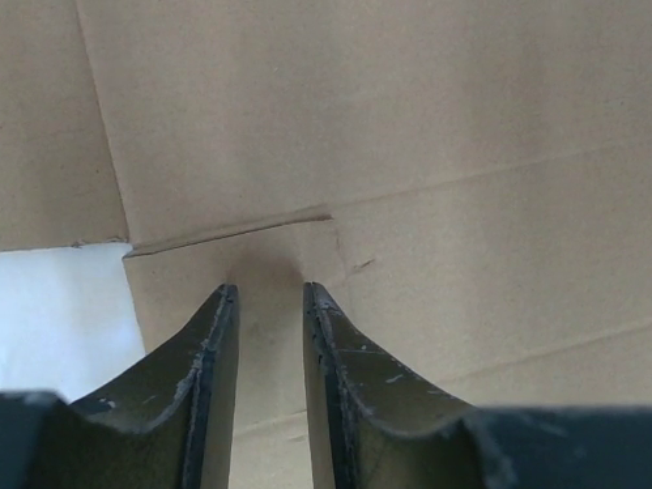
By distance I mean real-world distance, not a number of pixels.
Q: distance from the spot at (5, 120) to the spot at (614, 92)? Roughly is fine.
A: ~166 mm
Q: does the spot at (118, 357) sit closer to the lens than the spot at (137, 369) does
(yes/no)
A: No
Q: Is the spot at (561, 458) farther from the camera than the spot at (614, 92), or is it the other way around?
A: The spot at (614, 92)
Q: What's the 3D distance the spot at (561, 458) to the spot at (118, 357)? Roughly is fine.
A: ~136 mm
Q: Nearer to camera: the spot at (352, 198), or the spot at (5, 120)?
A: The spot at (5, 120)
Q: How far from the camera would you say the spot at (332, 245) is? Roughly is fine.
A: ~158 mm
Q: Estimate the distance that separates the spot at (352, 198) and the spot at (137, 369). Roughly is fine.
A: ~84 mm
